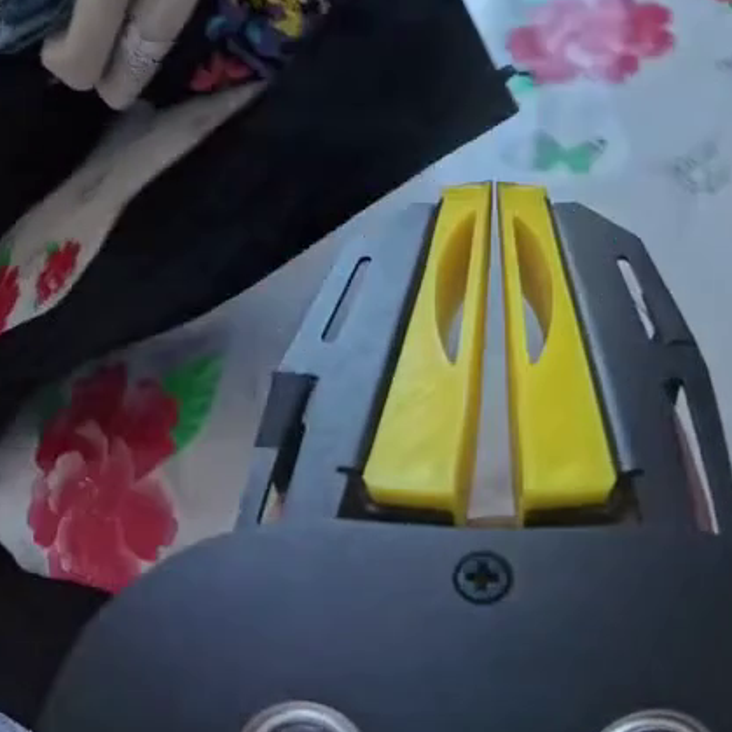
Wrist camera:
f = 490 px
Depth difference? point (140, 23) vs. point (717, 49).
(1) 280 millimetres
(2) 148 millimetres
(2)
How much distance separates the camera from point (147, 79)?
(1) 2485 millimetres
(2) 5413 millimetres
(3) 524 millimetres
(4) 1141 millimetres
(3)
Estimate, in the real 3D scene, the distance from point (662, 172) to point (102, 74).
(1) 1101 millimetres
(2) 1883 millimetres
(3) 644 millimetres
(3)
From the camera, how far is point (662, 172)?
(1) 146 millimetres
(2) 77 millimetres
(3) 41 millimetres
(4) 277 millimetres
(4)
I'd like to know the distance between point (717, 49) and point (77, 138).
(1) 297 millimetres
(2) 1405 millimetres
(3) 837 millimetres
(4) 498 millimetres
(3)
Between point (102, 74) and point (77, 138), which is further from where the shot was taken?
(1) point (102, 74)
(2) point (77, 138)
(2)
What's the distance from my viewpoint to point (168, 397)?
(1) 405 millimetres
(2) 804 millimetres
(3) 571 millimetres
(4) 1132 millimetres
(1)
